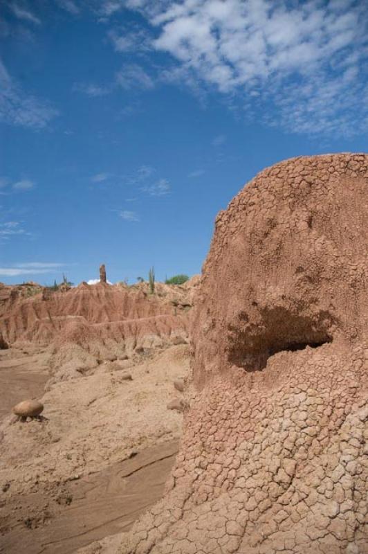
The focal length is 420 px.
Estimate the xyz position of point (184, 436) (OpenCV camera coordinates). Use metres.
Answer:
(0.00, 2.09, 5.45)

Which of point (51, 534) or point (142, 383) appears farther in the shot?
point (142, 383)

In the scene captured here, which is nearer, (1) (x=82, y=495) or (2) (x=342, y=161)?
(2) (x=342, y=161)

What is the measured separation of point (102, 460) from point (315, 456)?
686 cm

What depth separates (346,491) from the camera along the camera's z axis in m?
3.70

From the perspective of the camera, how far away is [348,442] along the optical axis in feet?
13.0

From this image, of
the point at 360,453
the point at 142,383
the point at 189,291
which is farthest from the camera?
the point at 189,291

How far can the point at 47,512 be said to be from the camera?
7.49 meters

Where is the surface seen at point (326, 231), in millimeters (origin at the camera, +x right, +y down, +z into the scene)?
(1726, -547, 5031)

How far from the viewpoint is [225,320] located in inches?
225

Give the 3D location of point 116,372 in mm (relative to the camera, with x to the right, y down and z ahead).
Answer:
(-3227, 4550, 19922)

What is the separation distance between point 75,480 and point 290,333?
6286 mm

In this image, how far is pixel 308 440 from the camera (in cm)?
417

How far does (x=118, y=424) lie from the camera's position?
476 inches

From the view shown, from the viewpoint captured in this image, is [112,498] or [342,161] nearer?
[342,161]

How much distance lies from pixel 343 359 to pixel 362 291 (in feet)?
2.49

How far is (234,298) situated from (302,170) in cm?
186

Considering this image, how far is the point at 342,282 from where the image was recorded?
4.64 metres

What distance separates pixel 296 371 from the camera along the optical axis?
4.74 meters

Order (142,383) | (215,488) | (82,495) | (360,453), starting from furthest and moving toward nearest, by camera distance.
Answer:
1. (142,383)
2. (82,495)
3. (215,488)
4. (360,453)

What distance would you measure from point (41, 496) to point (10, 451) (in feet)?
9.40

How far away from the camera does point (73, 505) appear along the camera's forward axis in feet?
25.4

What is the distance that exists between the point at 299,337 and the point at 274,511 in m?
1.95
